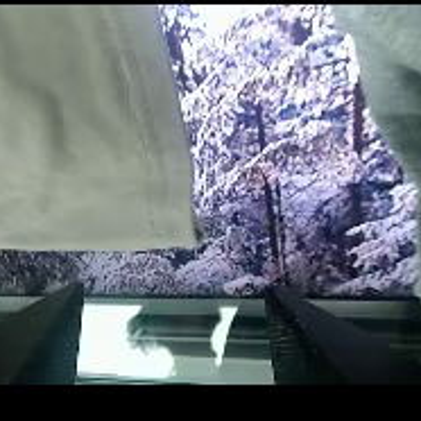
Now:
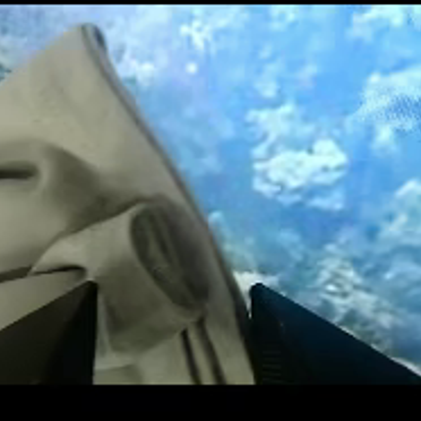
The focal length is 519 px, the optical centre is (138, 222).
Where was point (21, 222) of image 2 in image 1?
out of view
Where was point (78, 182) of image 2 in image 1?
out of view
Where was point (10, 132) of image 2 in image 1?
out of view
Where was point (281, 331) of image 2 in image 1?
on the gripper
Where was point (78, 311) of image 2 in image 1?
on the gripper
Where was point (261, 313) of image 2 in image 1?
on the gripper
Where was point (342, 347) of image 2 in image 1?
on the gripper
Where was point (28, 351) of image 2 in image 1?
on the gripper
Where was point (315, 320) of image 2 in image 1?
on the gripper
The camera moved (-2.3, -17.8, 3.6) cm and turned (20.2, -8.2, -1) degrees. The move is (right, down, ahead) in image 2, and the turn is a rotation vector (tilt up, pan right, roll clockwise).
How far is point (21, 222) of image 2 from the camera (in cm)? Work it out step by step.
In image 1: out of view, so can't triangulate
Estimated depth: about 16.3 cm
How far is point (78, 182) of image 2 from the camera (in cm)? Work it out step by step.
In image 1: out of view, so can't triangulate
Estimated depth: about 15.7 cm
